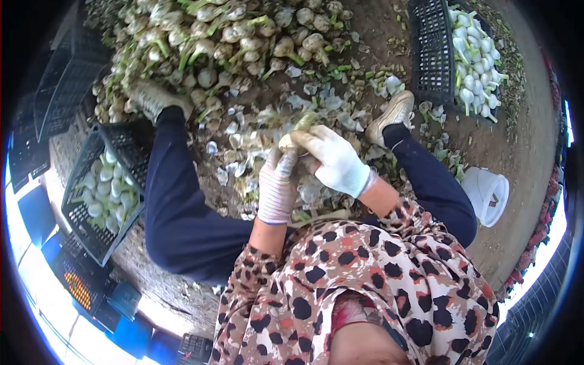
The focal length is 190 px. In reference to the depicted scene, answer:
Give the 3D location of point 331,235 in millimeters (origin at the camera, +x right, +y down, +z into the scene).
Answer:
(65, 77, 298)

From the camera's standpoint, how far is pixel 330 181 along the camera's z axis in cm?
31.8

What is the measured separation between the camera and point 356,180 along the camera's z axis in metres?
0.31

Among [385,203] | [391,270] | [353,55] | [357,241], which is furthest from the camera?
[353,55]

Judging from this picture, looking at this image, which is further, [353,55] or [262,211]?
[353,55]

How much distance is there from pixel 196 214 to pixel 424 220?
1.500 feet

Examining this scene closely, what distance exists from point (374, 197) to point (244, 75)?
467 mm

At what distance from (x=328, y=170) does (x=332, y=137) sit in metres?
0.06

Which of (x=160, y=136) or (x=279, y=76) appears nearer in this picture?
(x=160, y=136)

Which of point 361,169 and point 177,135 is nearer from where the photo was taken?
point 361,169

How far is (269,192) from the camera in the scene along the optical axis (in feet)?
1.05

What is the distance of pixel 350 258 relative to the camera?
240 millimetres

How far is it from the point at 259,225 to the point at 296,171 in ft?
0.42

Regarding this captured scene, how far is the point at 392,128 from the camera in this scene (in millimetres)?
504

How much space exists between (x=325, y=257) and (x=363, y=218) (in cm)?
52.1

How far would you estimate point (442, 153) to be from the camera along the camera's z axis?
0.60 meters

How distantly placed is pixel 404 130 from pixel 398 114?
0.06 meters

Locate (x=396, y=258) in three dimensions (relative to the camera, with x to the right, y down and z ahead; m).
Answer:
(0.148, 0.099, 0.224)

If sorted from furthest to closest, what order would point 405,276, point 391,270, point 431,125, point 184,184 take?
point 431,125, point 184,184, point 391,270, point 405,276

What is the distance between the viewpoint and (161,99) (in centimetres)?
37.6

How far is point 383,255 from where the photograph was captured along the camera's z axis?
0.24 m

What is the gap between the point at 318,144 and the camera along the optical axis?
29.1 cm

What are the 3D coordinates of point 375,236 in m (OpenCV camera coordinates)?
(0.135, 0.077, 0.279)
